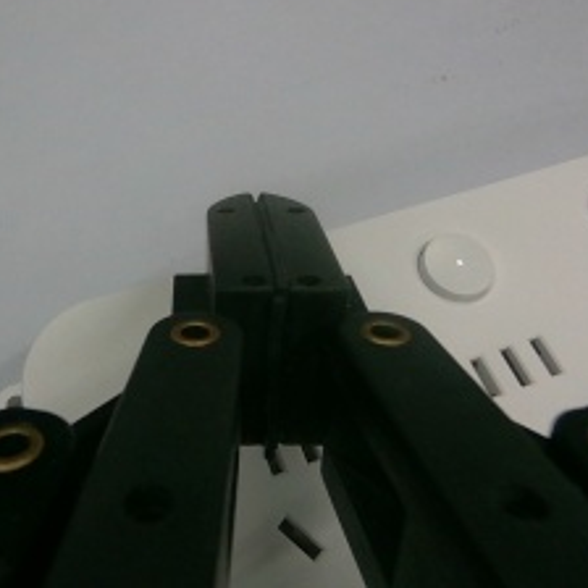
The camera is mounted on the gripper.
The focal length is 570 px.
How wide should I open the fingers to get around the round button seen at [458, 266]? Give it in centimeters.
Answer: 1.5 cm
